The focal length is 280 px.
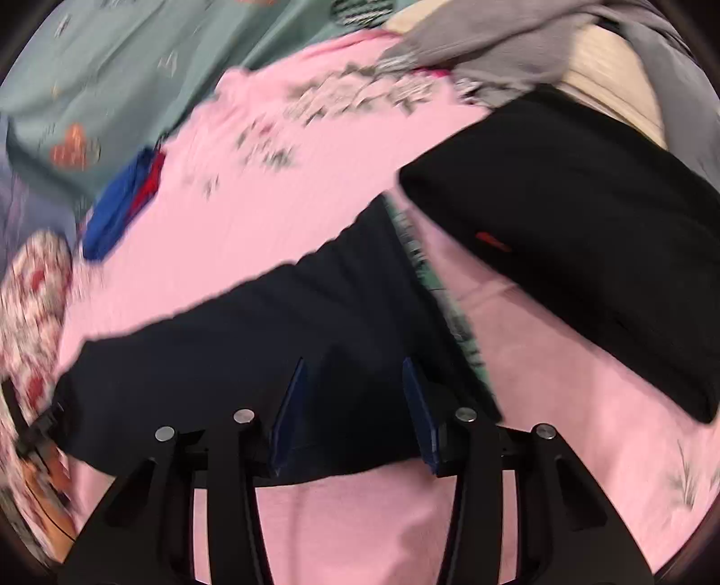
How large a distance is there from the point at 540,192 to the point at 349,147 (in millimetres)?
179

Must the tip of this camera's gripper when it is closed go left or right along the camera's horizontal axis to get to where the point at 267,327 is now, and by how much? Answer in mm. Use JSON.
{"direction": "left", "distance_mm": 56}

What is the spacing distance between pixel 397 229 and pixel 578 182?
129 mm

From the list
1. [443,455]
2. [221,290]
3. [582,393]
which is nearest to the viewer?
[443,455]

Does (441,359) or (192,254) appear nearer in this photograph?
(441,359)

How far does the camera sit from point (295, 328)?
0.158 metres

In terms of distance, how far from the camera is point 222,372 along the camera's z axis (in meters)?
0.161

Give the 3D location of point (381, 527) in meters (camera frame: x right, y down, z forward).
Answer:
(0.013, 0.119, 0.104)

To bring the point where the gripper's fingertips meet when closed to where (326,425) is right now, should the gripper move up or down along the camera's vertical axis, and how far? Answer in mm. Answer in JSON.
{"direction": "down", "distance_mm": 33}

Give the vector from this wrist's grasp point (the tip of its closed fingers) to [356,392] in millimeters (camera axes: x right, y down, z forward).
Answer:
(-1, 13, 5)

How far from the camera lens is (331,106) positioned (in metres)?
0.285

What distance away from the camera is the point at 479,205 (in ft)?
0.450

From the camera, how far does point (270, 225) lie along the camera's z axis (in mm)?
226

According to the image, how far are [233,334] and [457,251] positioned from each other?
0.153 meters

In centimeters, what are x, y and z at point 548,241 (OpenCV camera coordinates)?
(10.2, -2.8, 12.0)

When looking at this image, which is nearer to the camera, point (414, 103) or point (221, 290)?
point (221, 290)

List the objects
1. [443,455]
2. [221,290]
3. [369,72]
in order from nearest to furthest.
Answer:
[443,455] < [221,290] < [369,72]

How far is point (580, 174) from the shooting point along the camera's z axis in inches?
5.01

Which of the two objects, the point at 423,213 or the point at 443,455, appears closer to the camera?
the point at 443,455

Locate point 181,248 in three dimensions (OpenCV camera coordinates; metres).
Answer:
(-0.197, -0.050, 0.264)

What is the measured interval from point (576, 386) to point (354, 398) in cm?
11.9

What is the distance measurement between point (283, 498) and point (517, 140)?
10.80 inches

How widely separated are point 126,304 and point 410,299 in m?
0.353

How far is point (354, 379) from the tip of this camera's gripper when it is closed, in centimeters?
1.0

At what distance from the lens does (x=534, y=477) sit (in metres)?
0.051

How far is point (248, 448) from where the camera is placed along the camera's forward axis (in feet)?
0.207

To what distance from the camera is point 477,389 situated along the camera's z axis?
0.110 metres
